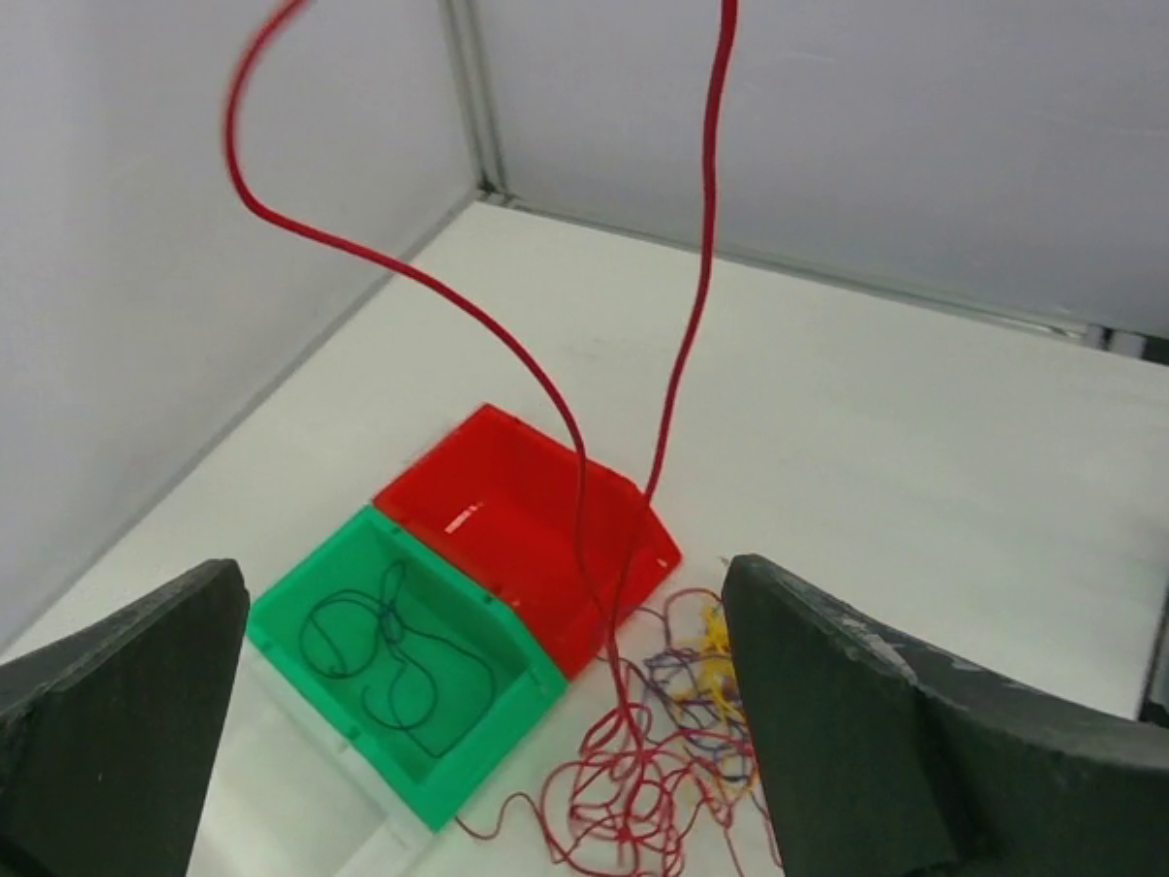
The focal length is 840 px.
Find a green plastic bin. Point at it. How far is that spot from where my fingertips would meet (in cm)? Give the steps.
Where the fingertips would meet: pixel (483, 573), depth ≈ 14.9 cm
Green plastic bin: pixel (404, 650), depth ≈ 59.1 cm
Ahead = object depth − fingertip depth = 59.1 − 14.9 = 44.2 cm
Right of the fingertips ≈ -6.2 cm
Down from the fingertips ≈ 11.0 cm
Distance = √(ahead² + right² + down²) = √(44.2² + (-6.2)² + 11.0²) = 46.0 cm
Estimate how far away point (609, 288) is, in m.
0.821
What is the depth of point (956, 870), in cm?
7.6
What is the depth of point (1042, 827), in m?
0.064
